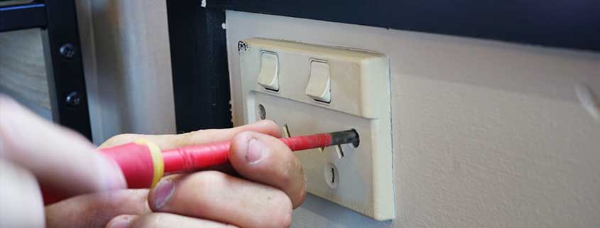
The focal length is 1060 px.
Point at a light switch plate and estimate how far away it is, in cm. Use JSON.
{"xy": [342, 112], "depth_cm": 59.4}
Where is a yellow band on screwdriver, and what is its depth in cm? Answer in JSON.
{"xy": [155, 160], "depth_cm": 48.9}
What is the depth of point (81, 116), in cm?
77.1
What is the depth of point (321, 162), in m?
0.625
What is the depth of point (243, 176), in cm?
55.0
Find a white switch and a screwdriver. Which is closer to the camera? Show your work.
White switch: pixel (319, 82), depth ≈ 59.7 cm
Screwdriver: pixel (191, 157), depth ≈ 51.7 cm
Compare the depths: 51.7 < 59.7
Closer to the camera: screwdriver
